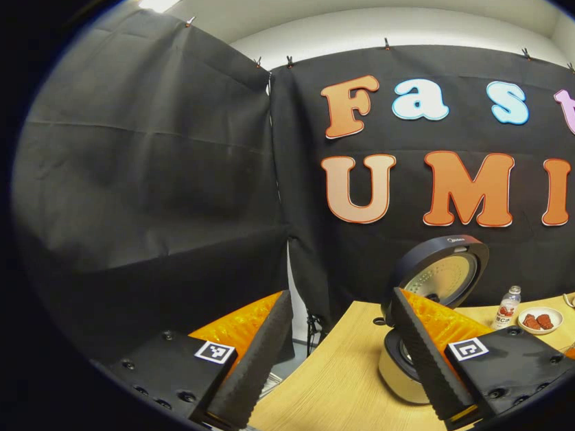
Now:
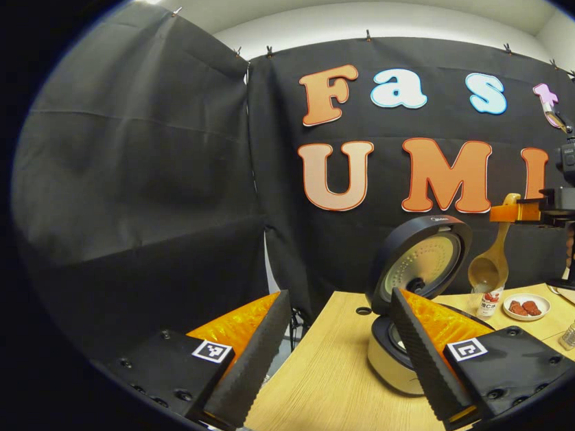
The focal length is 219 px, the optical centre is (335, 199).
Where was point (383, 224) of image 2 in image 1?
[404, 238]
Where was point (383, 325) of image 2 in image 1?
[395, 338]
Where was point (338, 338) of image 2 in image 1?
[353, 347]
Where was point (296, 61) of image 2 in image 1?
[317, 71]
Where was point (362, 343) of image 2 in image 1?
[375, 353]
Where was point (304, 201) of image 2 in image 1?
[328, 213]
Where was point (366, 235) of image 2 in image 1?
[387, 247]
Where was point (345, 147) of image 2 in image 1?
[367, 161]
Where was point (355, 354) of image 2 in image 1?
[366, 363]
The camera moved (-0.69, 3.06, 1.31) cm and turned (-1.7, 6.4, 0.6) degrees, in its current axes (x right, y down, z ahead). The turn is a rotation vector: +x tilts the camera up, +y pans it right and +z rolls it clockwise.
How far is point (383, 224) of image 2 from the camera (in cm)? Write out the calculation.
Match in image 1: (404, 238)
Lens distortion: too large to triangulate
Estimated depth ~ 83.6 cm
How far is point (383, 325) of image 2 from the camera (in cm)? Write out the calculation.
Match in image 1: (395, 338)
Lens distortion: too large to triangulate
Estimated depth ~ 37.8 cm
